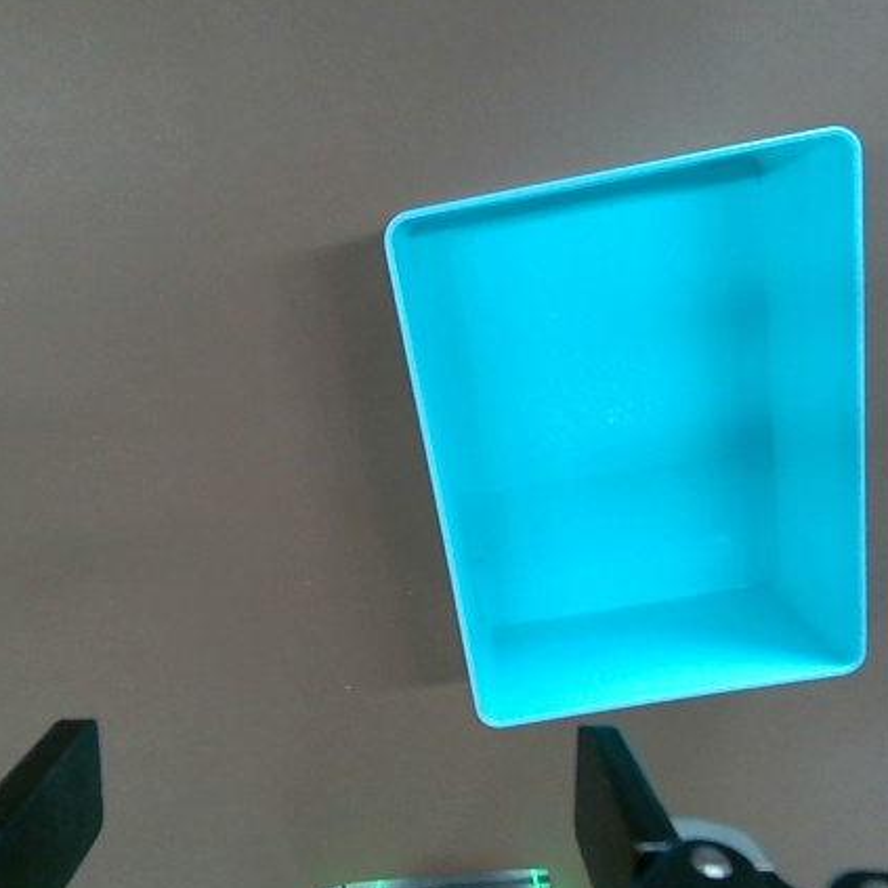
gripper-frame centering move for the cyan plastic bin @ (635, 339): right 0.168 m and up 0.088 m
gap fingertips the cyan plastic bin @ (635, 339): 0.423 m
